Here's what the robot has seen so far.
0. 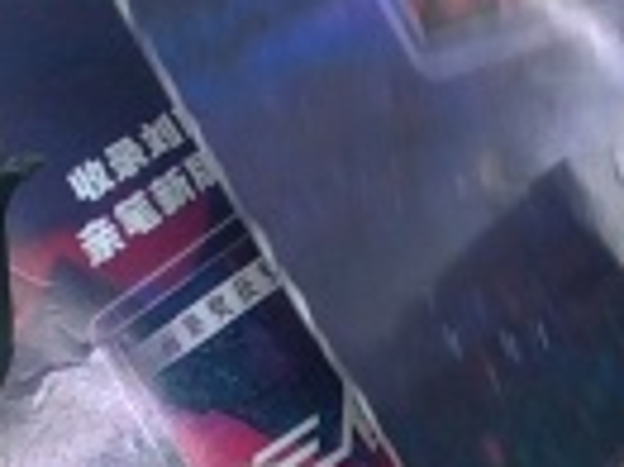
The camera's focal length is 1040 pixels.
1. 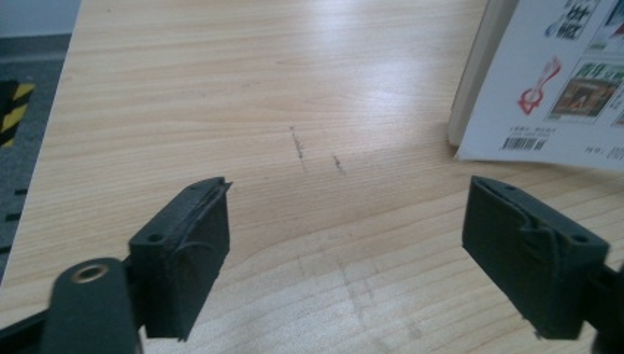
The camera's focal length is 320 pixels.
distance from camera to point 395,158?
0.207 metres
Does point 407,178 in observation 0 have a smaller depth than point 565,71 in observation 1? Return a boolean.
True
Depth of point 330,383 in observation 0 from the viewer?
0.116 metres
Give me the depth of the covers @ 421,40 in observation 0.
0.109 metres
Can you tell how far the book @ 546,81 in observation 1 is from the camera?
0.171 metres
